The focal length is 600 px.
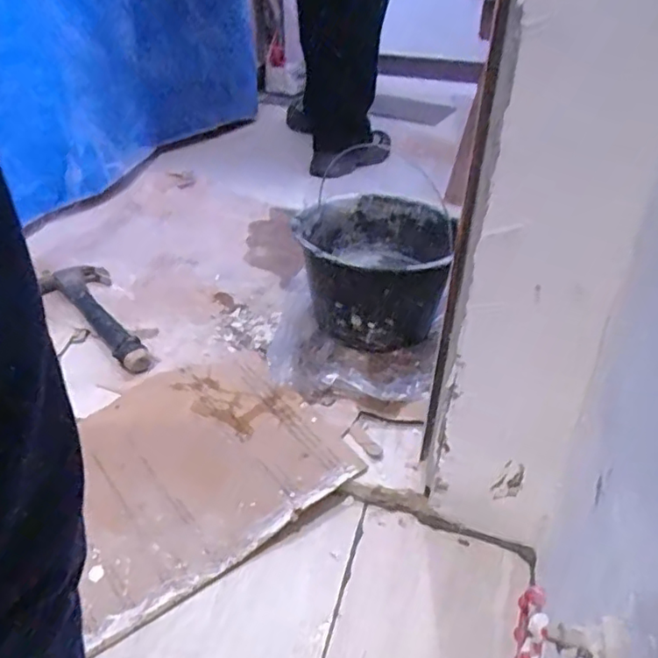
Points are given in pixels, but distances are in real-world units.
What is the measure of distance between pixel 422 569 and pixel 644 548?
0.227m

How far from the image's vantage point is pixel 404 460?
753 mm

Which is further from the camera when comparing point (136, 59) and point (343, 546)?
point (136, 59)

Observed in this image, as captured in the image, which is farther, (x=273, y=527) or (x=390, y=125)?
(x=390, y=125)

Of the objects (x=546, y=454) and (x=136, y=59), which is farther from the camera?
(x=136, y=59)

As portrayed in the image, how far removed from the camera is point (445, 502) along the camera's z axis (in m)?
0.692

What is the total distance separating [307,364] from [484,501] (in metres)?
0.312

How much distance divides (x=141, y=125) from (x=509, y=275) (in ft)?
4.250

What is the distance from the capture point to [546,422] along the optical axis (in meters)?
0.611

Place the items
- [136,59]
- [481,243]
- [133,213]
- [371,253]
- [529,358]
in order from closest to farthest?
[481,243] < [529,358] < [371,253] < [133,213] < [136,59]

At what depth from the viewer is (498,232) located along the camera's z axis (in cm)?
50.8

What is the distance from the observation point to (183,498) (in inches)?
27.75

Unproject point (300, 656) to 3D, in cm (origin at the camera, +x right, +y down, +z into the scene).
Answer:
(-2.8, 31.5, 57.5)

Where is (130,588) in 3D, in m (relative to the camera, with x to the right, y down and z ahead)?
(-0.204, 0.268, 0.620)

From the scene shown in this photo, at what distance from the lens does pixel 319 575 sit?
0.647 metres

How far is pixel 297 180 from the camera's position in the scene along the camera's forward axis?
1719mm

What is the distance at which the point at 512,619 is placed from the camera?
61.4 centimetres

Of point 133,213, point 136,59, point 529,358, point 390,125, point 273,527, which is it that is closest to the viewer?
point 529,358

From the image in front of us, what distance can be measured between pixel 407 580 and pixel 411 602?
26 mm

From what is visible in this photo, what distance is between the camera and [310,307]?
39.33 inches

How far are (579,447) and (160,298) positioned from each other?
2.425 ft

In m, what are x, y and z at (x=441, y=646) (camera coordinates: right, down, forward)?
(0.112, 0.316, 0.595)

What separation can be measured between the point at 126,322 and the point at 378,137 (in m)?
1.053
